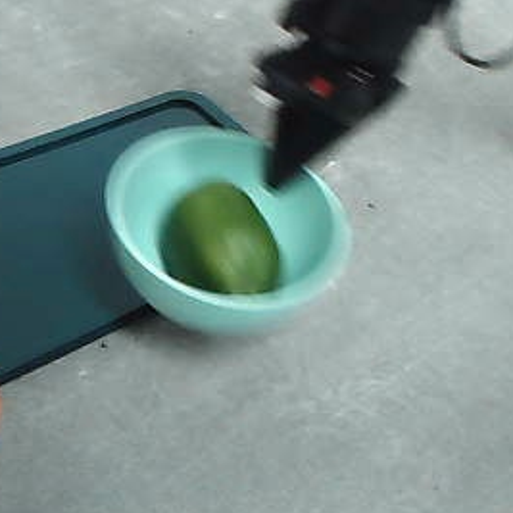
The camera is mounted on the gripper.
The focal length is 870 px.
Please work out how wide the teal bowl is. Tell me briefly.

I'd say 5.2 inches.

